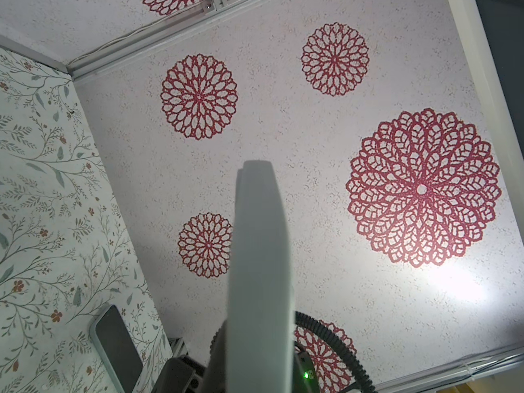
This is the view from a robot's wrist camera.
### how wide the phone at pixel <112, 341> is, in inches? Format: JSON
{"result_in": 2.8}

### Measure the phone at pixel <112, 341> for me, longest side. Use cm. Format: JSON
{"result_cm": 15.0}

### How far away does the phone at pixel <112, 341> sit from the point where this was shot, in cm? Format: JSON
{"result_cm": 50.3}

